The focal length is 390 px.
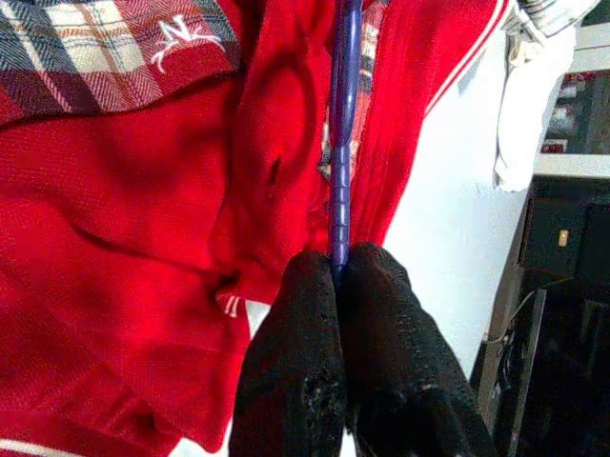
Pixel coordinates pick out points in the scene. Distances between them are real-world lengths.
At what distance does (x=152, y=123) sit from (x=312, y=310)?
0.089 meters

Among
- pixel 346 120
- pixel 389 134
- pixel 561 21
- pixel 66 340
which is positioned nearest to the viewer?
pixel 346 120

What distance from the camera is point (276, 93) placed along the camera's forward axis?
14.0 centimetres

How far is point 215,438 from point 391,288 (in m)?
0.123

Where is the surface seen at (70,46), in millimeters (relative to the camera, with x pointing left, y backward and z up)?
(61, -102, 47)

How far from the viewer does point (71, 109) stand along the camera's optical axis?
0.106m

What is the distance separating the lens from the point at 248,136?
0.465 ft

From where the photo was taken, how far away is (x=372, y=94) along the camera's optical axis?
0.615 ft

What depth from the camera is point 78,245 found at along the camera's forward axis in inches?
4.51

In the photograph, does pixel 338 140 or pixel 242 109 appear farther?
pixel 242 109

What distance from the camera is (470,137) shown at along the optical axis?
452 millimetres

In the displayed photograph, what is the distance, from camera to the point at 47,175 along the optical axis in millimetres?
102

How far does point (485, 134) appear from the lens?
0.500m

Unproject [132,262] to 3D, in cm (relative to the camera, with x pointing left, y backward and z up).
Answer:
(5.6, -12.7, -1.2)

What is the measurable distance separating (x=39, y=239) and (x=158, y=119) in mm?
50

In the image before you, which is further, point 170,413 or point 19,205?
point 170,413

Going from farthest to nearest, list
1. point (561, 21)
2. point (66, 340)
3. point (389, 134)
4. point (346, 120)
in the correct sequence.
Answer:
point (561, 21) → point (389, 134) → point (66, 340) → point (346, 120)

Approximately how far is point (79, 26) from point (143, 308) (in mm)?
85

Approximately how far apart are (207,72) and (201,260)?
68 mm

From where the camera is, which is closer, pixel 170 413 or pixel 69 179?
pixel 69 179

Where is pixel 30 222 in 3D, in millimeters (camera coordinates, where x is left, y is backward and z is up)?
(73, -104, 1)

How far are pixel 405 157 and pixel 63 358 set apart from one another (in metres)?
0.164

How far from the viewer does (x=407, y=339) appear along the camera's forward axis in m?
0.063
